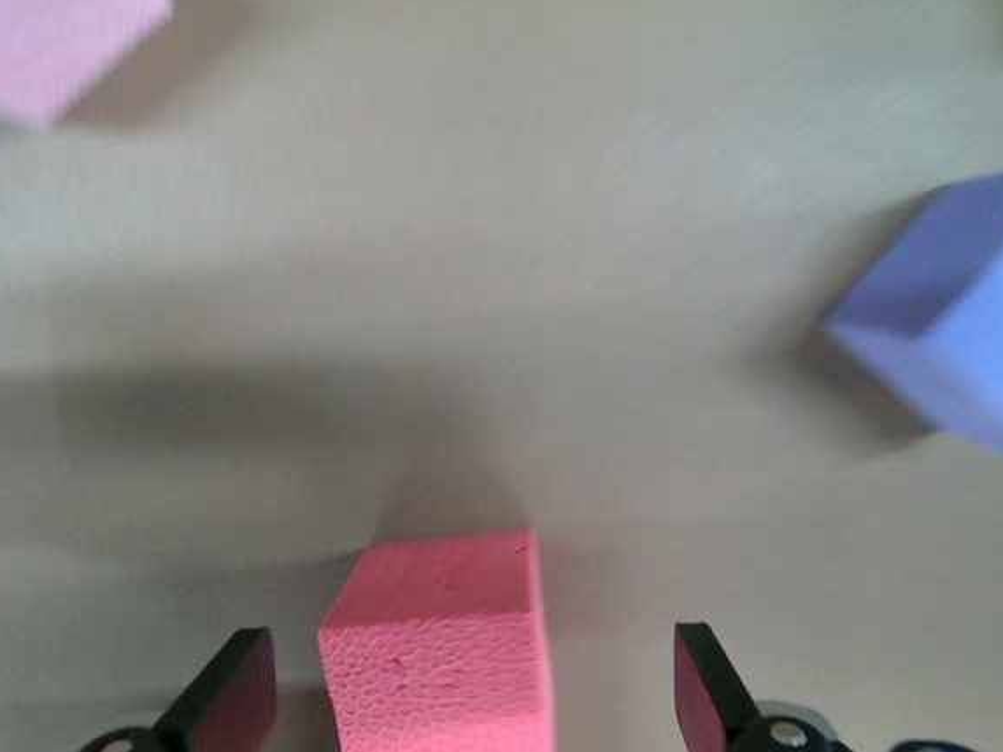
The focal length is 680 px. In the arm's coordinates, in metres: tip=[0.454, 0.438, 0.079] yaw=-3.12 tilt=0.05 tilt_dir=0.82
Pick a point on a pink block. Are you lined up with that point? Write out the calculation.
Pink block: at (435, 658)
Spot straight below the gripper: (486, 572)
Gap right in the image: about -0.013 m
Gap up in the image: about -0.018 m
Image right, in the arm's axes = (cos(yaw), sin(yaw)) = (cos(-3.12), sin(-3.12)) = (-1.000, -0.022)
Image up, in the arm's axes = (-sin(yaw), cos(yaw)) = (0.022, -1.000)
Move = gap right * image right + gap up * image up = -0.013 * (-1.000, -0.022) + (-0.018) * (0.022, -1.000) = (0.013, 0.018) m
Goal = tip + move = (0.454, 0.438) + (0.013, 0.018) = (0.467, 0.456) m
Length of the move = sqrt(0.013^2 + 0.018^2) = 0.022 m
Lined up (within 0.02 m)? 0.022 >= 0.02, so no
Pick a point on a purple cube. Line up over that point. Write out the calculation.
Purple cube: at (961, 318)
Spot straight below the gripper: (486, 572)
Gap right in the image: about 0.124 m
Gap up in the image: about 0.074 m
Image right, in the arm's axes = (cos(yaw), sin(yaw)) = (cos(-3.12), sin(-3.12)) = (-1.000, -0.022)
Image up, in the arm's axes = (-sin(yaw), cos(yaw)) = (0.022, -1.000)
Move = gap right * image right + gap up * image up = 0.124 * (-1.000, -0.022) + 0.074 * (0.022, -1.000) = (-0.122, -0.077) m
Goal = tip + move = (0.454, 0.438) + (-0.122, -0.077) = (0.332, 0.361) m
Length of the move = sqrt((-0.122)^2 + (-0.077)^2) = 0.144 m
Lined up before moving (within 0.02 m)? 0.144 >= 0.02, so no
